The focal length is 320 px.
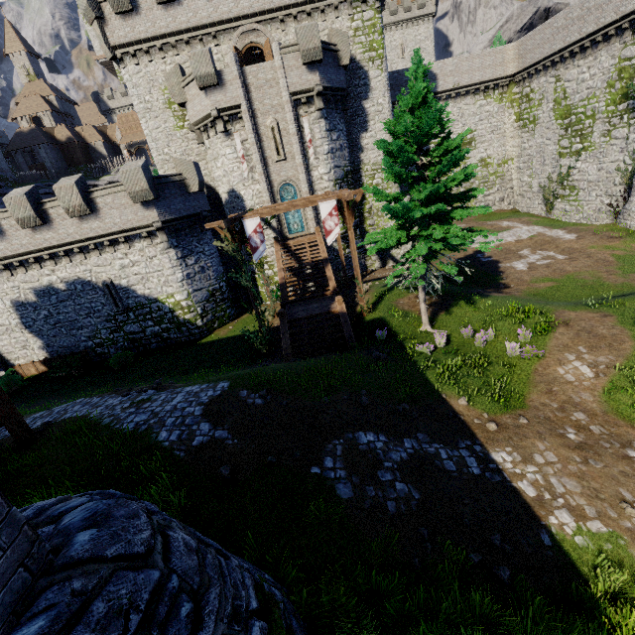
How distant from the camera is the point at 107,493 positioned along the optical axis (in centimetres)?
364

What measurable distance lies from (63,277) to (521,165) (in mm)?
43356

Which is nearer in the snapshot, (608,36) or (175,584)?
(175,584)

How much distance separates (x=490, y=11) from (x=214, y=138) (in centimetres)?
8944

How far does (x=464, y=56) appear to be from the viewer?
3106cm

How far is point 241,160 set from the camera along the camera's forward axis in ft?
74.9

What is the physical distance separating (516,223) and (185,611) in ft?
117

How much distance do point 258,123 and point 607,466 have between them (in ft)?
82.9

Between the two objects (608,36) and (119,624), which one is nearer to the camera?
(119,624)

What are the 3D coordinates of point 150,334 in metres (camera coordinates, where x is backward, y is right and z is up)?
(-23.25, -12.24, -1.27)

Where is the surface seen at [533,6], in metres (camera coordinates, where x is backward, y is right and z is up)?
(-56.03, 38.08, 54.89)

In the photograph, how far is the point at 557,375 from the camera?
11367mm

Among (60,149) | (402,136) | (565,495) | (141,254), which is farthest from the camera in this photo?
(60,149)

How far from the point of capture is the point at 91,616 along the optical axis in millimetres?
2555

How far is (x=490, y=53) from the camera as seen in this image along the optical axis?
31125 mm

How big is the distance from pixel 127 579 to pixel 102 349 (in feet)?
81.8

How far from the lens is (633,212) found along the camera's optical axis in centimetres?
2267

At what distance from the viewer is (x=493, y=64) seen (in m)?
31.5

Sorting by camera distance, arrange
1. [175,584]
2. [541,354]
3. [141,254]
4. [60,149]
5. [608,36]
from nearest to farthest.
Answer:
1. [175,584]
2. [541,354]
3. [141,254]
4. [608,36]
5. [60,149]

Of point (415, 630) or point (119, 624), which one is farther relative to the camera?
point (415, 630)

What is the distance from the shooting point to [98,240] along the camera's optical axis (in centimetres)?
2020

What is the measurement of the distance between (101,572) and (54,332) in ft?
85.8

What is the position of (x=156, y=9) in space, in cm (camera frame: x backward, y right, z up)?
(-2198, -1116, 2133)
